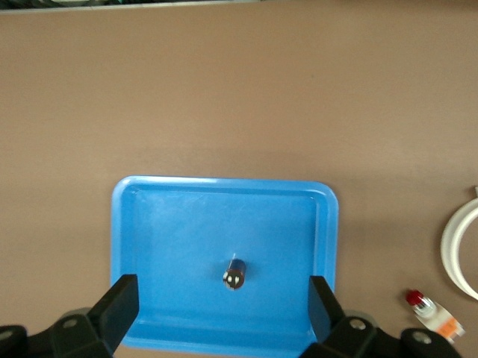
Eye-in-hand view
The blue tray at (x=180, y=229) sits 12.0 in from the gripper's fingertips.
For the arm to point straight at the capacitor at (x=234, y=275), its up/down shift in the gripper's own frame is 3.6 in down.
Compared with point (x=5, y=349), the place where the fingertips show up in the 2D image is higher.
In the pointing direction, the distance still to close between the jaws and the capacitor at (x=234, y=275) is 9.3 in.
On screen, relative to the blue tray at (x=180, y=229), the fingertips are lower.
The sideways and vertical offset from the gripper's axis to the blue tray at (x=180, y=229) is 3.4 in left and 1.5 in down.
